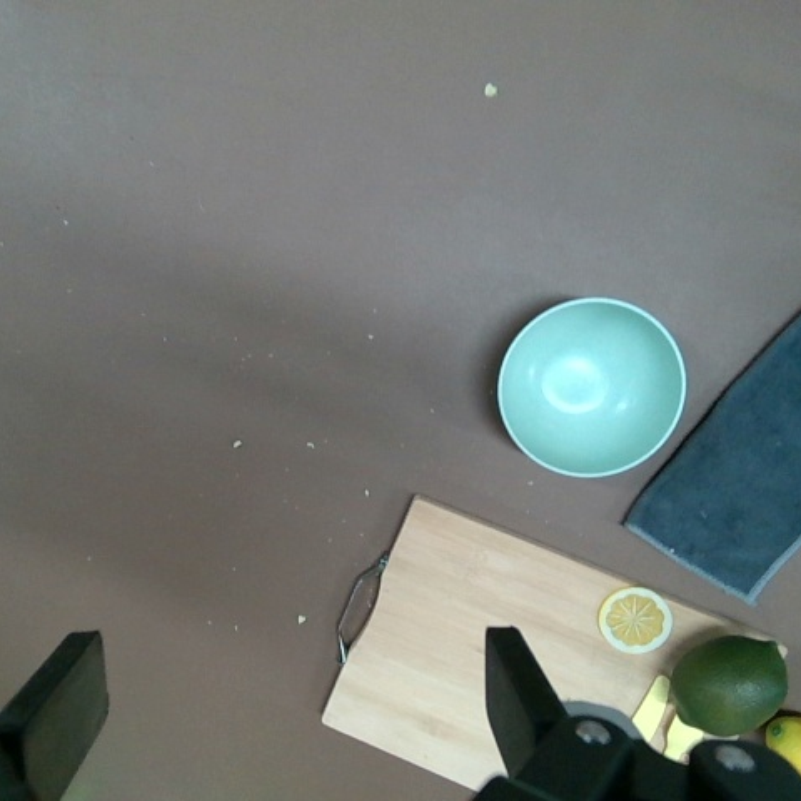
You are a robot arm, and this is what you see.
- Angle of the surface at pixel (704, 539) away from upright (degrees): 89
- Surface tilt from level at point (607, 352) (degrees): 23
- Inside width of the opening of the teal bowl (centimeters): 12.5
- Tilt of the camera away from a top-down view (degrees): 9
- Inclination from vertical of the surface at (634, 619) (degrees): 89
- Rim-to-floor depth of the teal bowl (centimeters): 3.8
